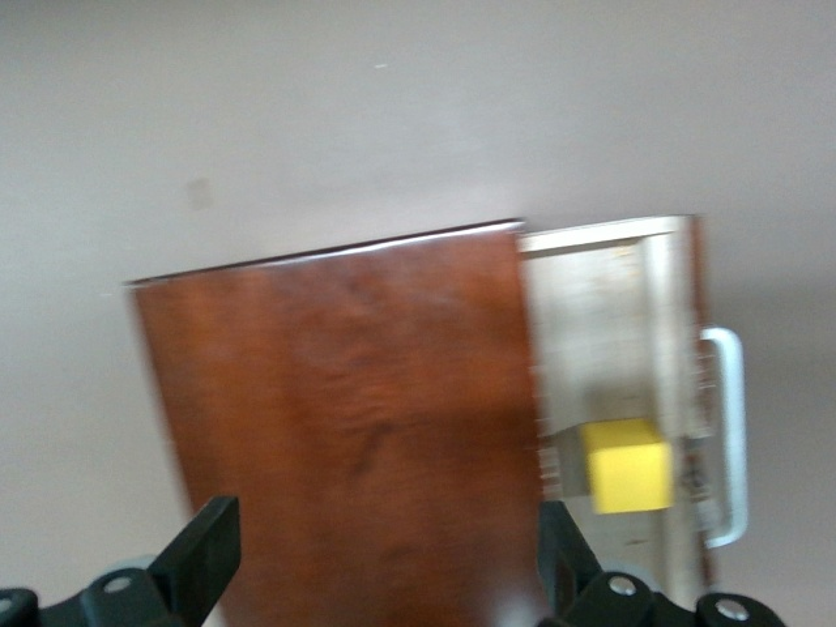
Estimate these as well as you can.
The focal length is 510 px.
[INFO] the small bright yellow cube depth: 0.344 meters
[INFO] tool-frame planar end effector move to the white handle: 0.232 meters right, then 0.027 meters up
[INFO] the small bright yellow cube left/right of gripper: right
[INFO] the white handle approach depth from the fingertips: 0.206 meters
